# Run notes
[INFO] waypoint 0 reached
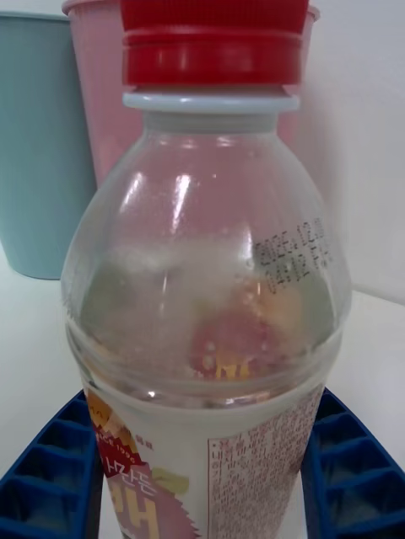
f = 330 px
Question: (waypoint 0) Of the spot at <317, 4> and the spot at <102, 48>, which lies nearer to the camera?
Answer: spot at <102, 48>

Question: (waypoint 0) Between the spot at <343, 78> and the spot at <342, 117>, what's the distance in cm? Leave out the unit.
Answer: 3.0

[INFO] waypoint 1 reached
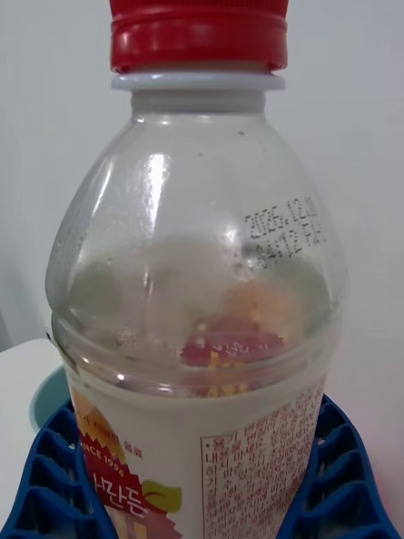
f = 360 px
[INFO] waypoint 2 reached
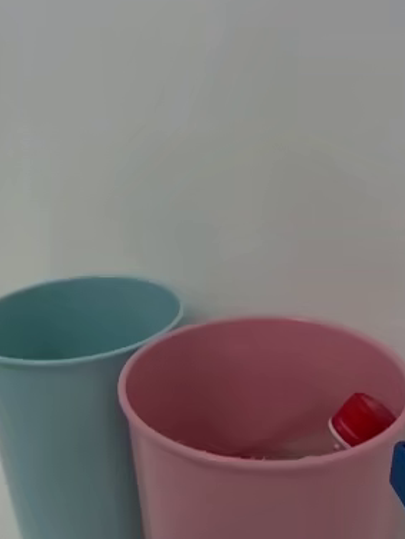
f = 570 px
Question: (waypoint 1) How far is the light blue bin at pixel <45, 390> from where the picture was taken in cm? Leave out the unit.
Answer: 35.7

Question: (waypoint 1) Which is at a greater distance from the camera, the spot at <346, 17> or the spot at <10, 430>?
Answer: spot at <10, 430>

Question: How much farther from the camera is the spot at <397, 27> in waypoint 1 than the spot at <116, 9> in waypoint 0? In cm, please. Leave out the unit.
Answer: 3.4

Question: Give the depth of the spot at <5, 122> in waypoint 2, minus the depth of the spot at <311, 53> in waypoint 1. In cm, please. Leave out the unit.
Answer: 37.9

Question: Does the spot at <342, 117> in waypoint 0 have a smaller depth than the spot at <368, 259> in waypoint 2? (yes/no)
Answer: Yes.

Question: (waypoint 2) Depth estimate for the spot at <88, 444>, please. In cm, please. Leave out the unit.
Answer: 36.6

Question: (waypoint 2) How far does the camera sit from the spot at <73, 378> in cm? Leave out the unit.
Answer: 34.8

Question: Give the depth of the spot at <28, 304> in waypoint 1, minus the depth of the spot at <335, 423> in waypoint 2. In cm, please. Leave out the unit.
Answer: 58.6

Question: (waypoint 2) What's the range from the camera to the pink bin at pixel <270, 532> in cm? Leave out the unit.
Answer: 25.9

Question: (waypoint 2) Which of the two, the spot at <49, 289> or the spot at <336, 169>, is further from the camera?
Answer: spot at <49, 289>

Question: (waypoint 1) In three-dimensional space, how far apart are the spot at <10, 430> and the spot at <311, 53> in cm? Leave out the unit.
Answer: 69.2

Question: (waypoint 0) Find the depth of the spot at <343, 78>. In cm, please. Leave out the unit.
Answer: 26.8

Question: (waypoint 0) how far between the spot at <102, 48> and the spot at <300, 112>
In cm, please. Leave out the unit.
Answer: 18.9

